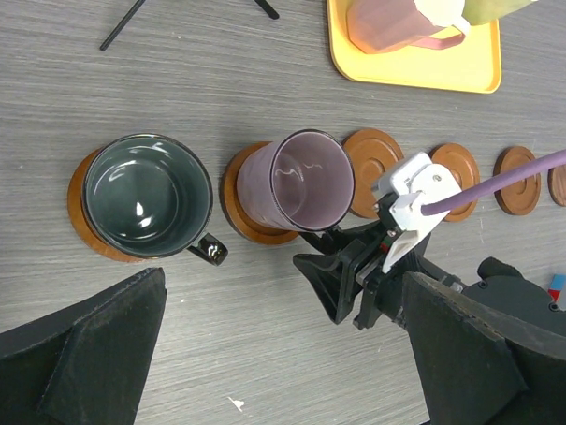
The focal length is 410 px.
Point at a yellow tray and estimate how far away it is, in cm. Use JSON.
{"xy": [461, 67], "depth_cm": 57.8}
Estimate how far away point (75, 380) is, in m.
0.09
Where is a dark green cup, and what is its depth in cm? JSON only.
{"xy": [147, 187], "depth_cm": 36.5}
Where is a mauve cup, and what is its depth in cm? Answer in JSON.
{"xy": [296, 178], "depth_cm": 44.0}
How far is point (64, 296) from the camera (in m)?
0.35
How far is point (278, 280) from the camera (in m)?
0.45
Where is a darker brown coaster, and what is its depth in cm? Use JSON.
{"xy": [268, 236], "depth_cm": 42.7}
